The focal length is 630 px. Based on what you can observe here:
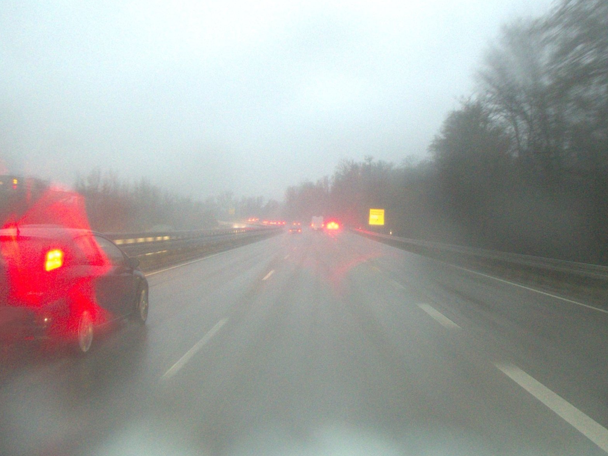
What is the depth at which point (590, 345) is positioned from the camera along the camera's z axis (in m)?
8.16

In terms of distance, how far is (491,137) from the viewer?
1442 inches

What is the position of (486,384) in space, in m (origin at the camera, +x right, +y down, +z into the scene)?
(1.80, 1.47, 6.13)

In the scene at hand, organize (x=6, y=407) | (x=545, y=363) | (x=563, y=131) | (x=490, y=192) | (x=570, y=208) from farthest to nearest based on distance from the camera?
(x=490, y=192)
(x=570, y=208)
(x=563, y=131)
(x=545, y=363)
(x=6, y=407)

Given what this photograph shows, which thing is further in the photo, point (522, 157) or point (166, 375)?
point (522, 157)

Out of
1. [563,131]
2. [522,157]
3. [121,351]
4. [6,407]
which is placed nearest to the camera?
[6,407]

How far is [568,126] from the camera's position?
24.0 m

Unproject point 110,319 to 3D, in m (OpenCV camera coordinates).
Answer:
(-2.48, 1.11, 8.21)

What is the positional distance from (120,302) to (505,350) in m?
5.00

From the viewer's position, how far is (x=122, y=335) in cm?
847

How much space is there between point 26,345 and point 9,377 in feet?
1.14

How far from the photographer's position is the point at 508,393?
608 cm

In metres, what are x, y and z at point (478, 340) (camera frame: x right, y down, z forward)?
(2.39, 1.47, 8.51)

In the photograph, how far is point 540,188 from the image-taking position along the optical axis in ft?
94.9

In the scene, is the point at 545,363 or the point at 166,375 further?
the point at 545,363

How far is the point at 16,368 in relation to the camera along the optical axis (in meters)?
5.66

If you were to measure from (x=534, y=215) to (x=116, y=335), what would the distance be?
24.8 metres

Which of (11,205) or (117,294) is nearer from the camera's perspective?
(117,294)

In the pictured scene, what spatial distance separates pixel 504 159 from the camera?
97.8 ft

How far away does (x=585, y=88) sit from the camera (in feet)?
69.5

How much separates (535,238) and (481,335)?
24320mm

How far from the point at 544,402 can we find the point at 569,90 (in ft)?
58.7

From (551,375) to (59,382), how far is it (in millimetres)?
5085
